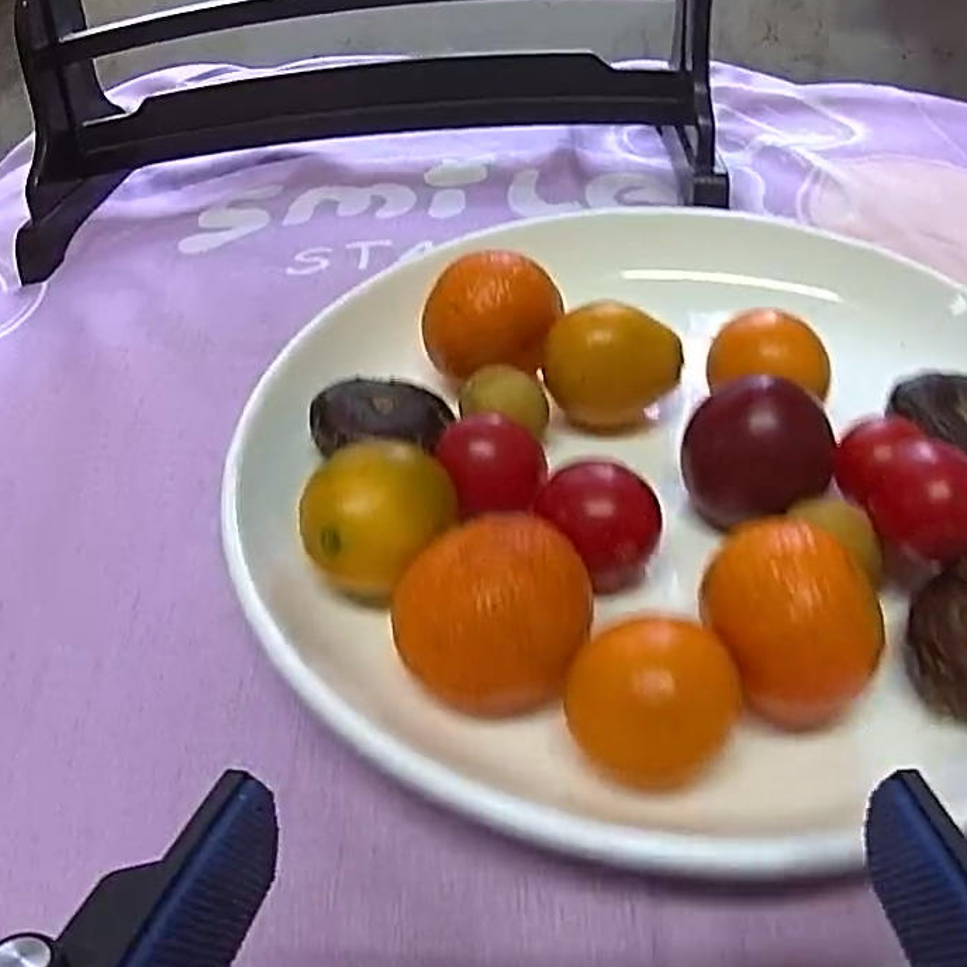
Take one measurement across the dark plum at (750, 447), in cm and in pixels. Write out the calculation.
Physical size ≈ 4.1 cm
Opposite edges: (682, 470), (830, 421)
Size in the image = sqrt((830 - 682)^2 + (470 - 421)^2) = 156 px
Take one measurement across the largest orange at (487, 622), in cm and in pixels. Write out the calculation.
Physical size ≈ 4.4 cm
Opposite edges: (446, 706), (540, 518)
Size in the image = sqrt((540 - 446)^2 + (706 - 518)^2) = 210 px
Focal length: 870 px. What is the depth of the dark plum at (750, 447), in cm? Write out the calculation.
Depth = focal length * physical size / size in the image = 870 * 4.1 / 156 = 22.9 cm
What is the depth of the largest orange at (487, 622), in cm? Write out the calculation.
Depth = focal length * physical size / size in the image = 870 * 4.4 / 210 = 18.2 cm
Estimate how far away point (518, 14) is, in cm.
88.6
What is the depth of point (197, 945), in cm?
8.6
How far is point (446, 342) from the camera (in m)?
0.251
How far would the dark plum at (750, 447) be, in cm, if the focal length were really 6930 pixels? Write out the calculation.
Depth = focal length * physical size / size in the image = 6930 * 4.1 / 156 = 182.1 cm
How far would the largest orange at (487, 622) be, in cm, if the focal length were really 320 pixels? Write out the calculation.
Depth = focal length * physical size / size in the image = 320 * 4.4 / 210 = 6.7 cm
